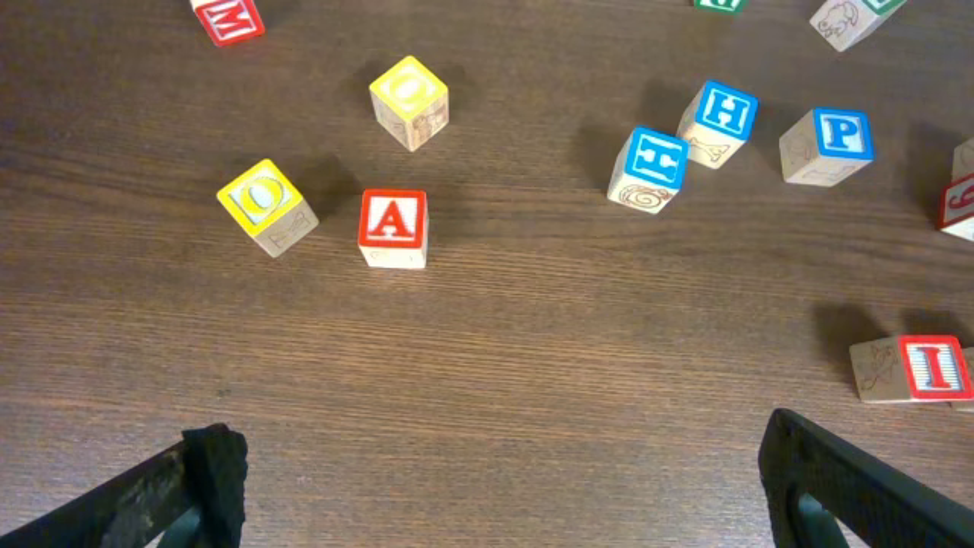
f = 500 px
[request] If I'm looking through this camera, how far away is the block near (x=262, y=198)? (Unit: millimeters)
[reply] 235 mm or so.
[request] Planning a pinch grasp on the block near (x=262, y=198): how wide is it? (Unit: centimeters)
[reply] About 4.1 cm.
